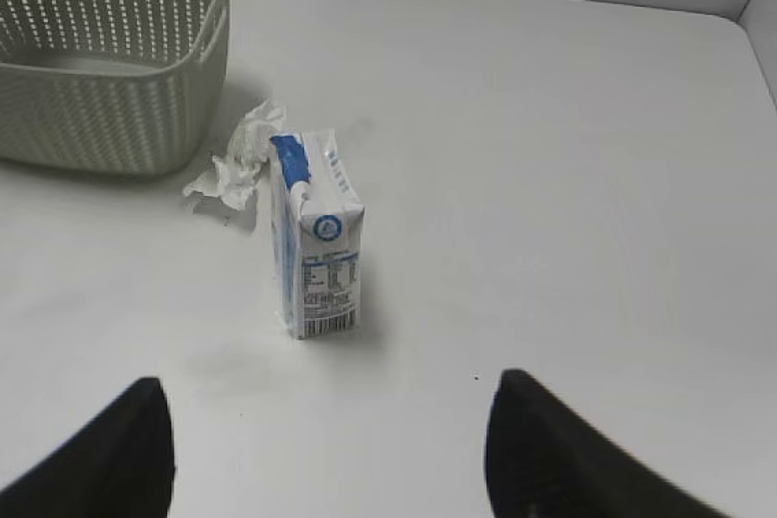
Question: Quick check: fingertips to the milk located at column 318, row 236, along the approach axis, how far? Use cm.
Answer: Estimated 20 cm.

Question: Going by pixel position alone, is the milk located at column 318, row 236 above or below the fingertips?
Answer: In the shot, the milk located at column 318, row 236 is above the fingertips.

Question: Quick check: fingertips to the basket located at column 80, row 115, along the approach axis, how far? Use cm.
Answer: Estimated 34 cm.

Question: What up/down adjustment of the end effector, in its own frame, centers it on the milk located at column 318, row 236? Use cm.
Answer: Go 4 cm down.

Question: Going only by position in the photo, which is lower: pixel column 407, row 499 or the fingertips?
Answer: In the photo, pixel column 407, row 499 appears lower than the fingertips.

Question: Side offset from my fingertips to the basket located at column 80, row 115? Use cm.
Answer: From here, 15 cm left.

